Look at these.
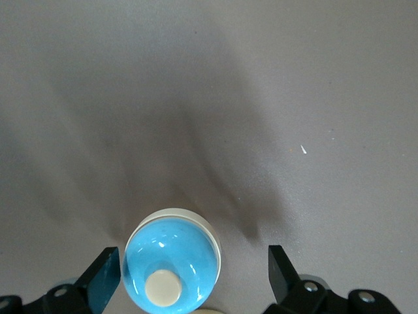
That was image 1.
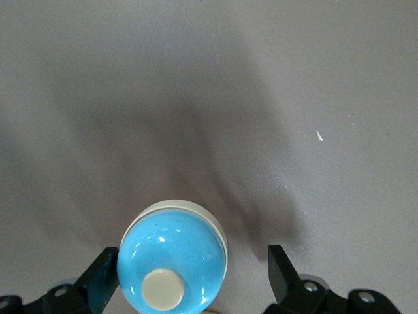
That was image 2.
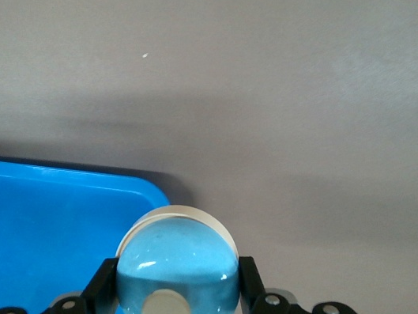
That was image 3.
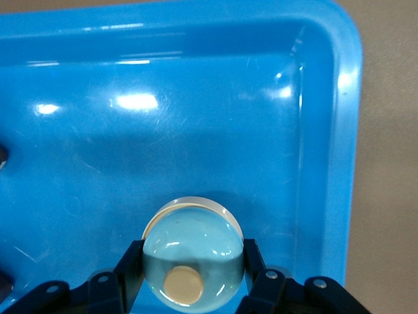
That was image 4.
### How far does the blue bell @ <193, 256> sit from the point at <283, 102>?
0.108 m.

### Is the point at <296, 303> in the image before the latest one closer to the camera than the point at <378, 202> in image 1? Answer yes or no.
Yes.

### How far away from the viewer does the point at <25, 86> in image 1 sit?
0.166 m.

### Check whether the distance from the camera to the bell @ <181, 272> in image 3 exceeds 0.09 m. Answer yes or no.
Yes.

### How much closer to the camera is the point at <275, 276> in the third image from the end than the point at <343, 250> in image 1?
0.039 m.

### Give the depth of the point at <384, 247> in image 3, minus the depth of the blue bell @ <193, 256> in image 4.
0.144 m.

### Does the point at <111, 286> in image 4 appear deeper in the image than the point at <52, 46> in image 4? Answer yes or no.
No.

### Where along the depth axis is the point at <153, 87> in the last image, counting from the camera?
0.174 m.

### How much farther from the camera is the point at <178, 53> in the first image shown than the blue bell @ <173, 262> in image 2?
0.046 m.

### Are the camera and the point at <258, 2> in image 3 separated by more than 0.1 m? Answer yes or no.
Yes.

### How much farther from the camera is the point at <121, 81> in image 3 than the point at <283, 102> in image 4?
0.114 m.

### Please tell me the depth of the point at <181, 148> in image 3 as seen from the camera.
0.281 m.

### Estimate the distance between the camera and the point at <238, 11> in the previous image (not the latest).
0.253 m.

